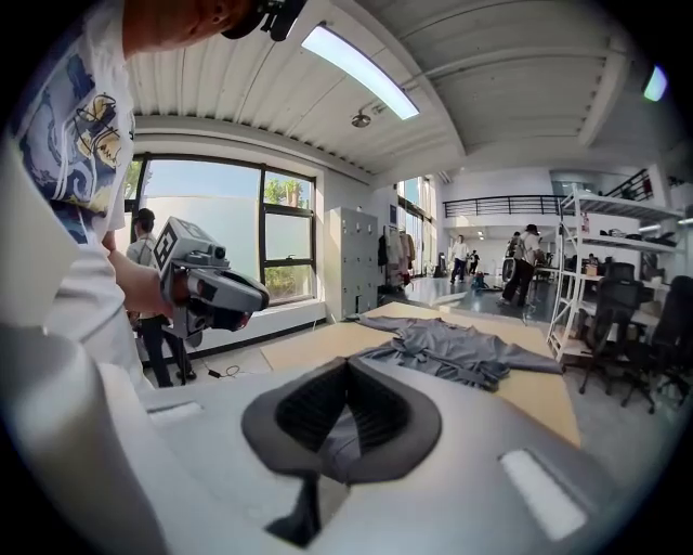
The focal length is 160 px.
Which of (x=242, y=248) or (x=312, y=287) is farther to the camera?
(x=312, y=287)

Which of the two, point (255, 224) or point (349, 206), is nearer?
point (255, 224)

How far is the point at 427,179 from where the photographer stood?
5966 mm

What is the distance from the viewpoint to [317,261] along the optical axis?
2.819 meters

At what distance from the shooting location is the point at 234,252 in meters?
2.013

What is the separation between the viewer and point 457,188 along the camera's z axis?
5969mm

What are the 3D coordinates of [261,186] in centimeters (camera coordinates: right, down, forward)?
(-127.5, -133.7, 208.0)

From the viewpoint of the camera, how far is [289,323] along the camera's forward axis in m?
2.381

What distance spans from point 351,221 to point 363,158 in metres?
1.332

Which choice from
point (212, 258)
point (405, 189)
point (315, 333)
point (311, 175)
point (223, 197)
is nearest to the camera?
point (212, 258)

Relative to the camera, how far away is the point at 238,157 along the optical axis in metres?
1.791

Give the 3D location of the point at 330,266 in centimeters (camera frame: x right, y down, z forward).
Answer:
(-26.4, -17.5, 254.3)

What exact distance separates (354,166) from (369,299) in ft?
8.442

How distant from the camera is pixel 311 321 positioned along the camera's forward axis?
8.643ft

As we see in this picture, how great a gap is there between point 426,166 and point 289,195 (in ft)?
7.792

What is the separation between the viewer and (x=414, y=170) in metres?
2.513

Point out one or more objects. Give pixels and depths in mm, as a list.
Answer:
- robe (443, 348): 562 mm

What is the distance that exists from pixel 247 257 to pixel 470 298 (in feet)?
13.729
